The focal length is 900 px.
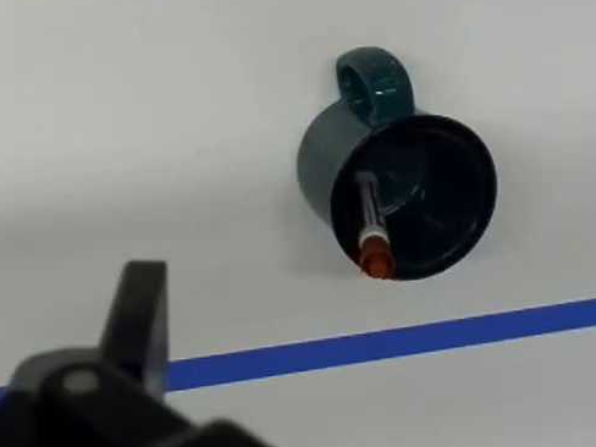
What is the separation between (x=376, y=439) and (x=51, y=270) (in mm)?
285

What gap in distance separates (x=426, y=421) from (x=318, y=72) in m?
0.292

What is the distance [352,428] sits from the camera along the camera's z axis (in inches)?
27.06

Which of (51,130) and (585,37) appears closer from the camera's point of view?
(51,130)

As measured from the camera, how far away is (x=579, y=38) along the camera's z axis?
626mm

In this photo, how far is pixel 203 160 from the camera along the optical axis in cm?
57.9

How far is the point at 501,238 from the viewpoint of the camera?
66.5cm

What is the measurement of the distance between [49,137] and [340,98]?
0.189 meters

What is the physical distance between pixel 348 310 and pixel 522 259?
136 millimetres

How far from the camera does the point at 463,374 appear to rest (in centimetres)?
69.8

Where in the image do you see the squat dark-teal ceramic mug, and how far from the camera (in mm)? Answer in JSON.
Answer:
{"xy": [320, 160], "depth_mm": 551}

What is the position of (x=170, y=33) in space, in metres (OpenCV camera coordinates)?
(-0.079, -0.117, 0.545)

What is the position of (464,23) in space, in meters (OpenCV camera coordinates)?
(0.109, -0.132, 0.598)

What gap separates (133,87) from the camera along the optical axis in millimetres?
550

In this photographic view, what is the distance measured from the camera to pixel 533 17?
610 millimetres

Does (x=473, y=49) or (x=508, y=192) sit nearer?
(x=473, y=49)

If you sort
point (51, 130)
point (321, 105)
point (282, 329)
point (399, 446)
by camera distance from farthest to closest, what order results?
point (399, 446) → point (282, 329) → point (321, 105) → point (51, 130)

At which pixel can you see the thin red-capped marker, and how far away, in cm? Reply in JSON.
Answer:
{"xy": [371, 222], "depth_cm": 53.6}

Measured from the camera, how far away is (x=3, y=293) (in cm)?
57.3
